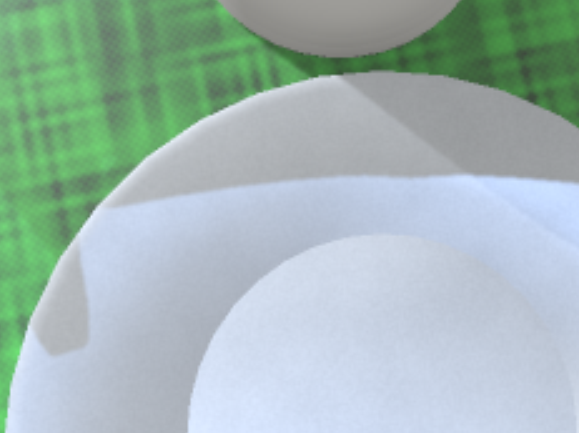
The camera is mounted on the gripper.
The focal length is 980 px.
- How far does the surface at (314, 86) lie from the point of view of this shot? No need to be exact.
- I'd estimate 0.19m.
- How far does the plate at (382, 376) lie from the point of view of this shot? No need to be exact.
- I'd estimate 0.20m.
- How far does the surface at (487, 279) lie from the point of view of this shot? No need to be exact.
- I'd estimate 0.20m.
